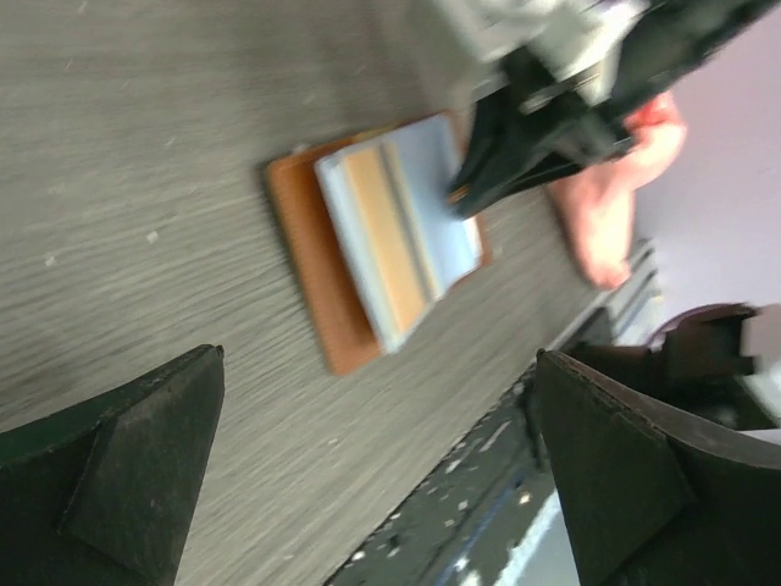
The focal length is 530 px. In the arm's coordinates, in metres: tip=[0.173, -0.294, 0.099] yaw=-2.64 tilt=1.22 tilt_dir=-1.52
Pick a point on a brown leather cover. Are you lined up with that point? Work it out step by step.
Brown leather cover: at (353, 348)
Going straight down, the gripper lands at: (209, 361)
Gap right in the picture ≈ 0.072 m
Gap up in the picture ≈ 0.007 m
Picture right, in the arm's axes = (cos(yaw), sin(yaw)) = (cos(-2.64), sin(-2.64)) = (-0.877, -0.481)
Picture up, in the arm's axes = (-sin(yaw), cos(yaw)) = (0.481, -0.877)
Move = gap right × picture right + gap up × picture up = 0.072 × (-0.877, -0.481) + 0.007 × (0.481, -0.877) = (-0.060, -0.041) m
Goal = tip + move = (0.173, -0.294) + (-0.060, -0.041) = (0.113, -0.335) m
Length of the move = √((-0.060)² + (-0.041)²) = 0.073 m
Lined up (within 0.02 m)? 0.073 ≥ 0.02, so no
